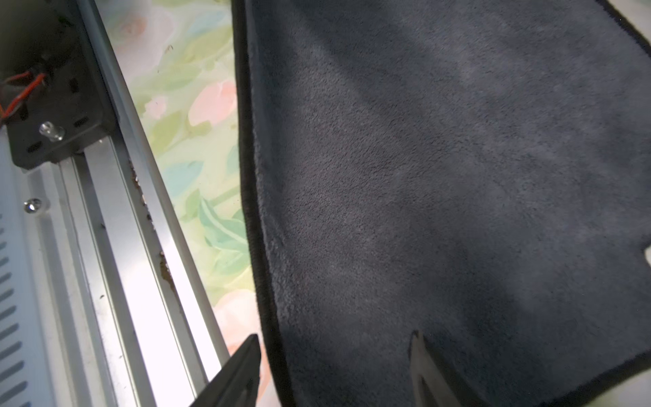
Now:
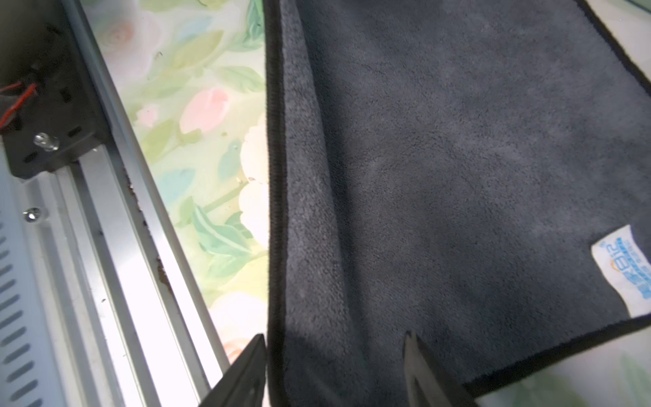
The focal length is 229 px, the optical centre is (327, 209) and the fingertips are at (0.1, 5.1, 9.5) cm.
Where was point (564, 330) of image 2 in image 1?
[627, 346]
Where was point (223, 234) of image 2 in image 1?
[230, 229]
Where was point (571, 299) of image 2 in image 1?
[629, 310]
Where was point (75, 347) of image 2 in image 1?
[69, 346]
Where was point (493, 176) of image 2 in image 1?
[528, 179]
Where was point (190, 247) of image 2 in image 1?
[195, 241]
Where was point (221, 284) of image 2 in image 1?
[227, 281]
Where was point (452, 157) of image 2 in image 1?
[482, 160]
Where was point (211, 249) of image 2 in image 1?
[217, 244]
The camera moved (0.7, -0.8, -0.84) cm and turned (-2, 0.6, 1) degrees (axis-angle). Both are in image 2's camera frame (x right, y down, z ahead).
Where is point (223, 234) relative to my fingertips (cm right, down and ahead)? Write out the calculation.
Match in image 1: (230, 229)
Lens distortion: small
Corrected for the turn = (230, 229) rotated by (2, -0.6, -1) degrees = (228, 223)
Shift in y = 223 - 234 = -11 px
Pixels from centre = 223 - 209 = 14 px
Depth = (focal length × move down - pixels from centre × move ahead) / shift = (229 × (-0.8) - 14 × (-0.84)) / (-11) = (-183.2 - (-11.76)) / (-11) = -171.44 / (-11) = 15.6 cm
Right of the camera = (x - centre x) × depth / focal length = (223 - 327) × 15.6 / 229 = -7.1 cm
Down from the camera = (y - centre y) × depth / focal length = (234 - 209) × 15.6 / 229 = 1.7 cm
Offset = (right, down, depth) - fingertips = (-7.1, 1.7, 15.6) - (0.1, 5.1, 9.5) = (-7.2, -3.4, 6.1) cm
Would closing now pinch that exact spot? no
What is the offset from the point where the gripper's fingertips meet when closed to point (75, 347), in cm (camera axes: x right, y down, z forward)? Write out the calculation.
Match in image 1: (69, 346)
Lens distortion: small
Corrected for the turn = (69, 346) rotated by (2, -0.6, -1) degrees = (71, 341)
Shift in y = 341 - 347 = -6 px, too small to triangulate
Depth ≈ 14.5 cm
Right of the camera ≈ -16.1 cm
Down from the camera ≈ 8.2 cm
Offset = (right, down, depth) - fingertips = (-16.1, 8.2, 14.5) - (0.1, 5.1, 9.5) = (-16.2, 3.1, 5.0) cm
Would closing now pinch that exact spot? no
